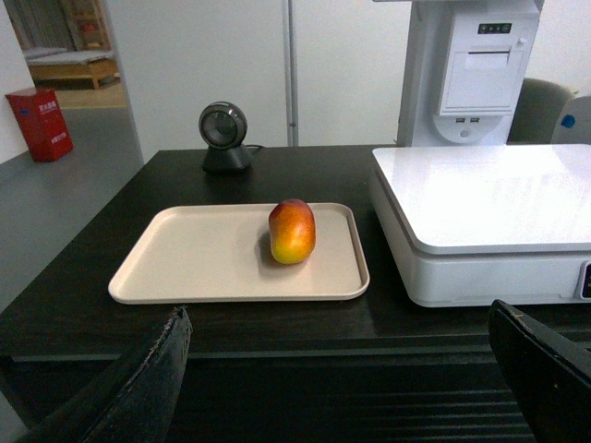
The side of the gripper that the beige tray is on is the left.
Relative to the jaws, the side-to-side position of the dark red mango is 0.02 metres to the left.
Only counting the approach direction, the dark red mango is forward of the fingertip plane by 0.31 metres.
